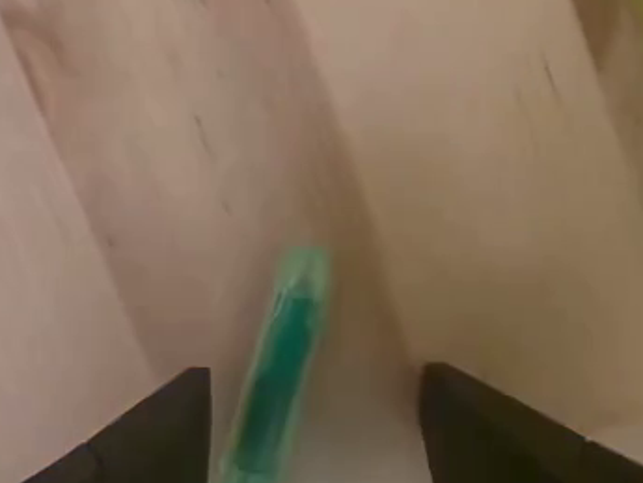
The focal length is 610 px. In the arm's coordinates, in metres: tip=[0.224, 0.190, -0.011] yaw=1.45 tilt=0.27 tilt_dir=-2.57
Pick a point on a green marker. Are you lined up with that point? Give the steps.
Green marker: at (267, 416)
Spot straight below the gripper: (327, 380)
Offset right in the picture ≈ -0.011 m
Offset up in the picture ≈ -0.007 m
Picture right, in the arm's axes = (cos(yaw), sin(yaw)) = (cos(1.45), sin(1.45)) = (0.121, 0.993)
Picture up, in the arm's axes = (-sin(yaw), cos(yaw)) = (-0.993, 0.121)
Move = offset right * picture right + offset up * picture up = -0.011 * (0.121, 0.993) + (-0.007) * (-0.993, 0.121) = (0.006, -0.012) m
Target = tip + move = (0.224, 0.190) + (0.006, -0.012) = (0.230, 0.178) m
Length of the move = sqrt(0.006^2 + (-0.012)^2) = 0.013 m
Lined up (within 0.02 m)? 0.013 < 0.02, so yes
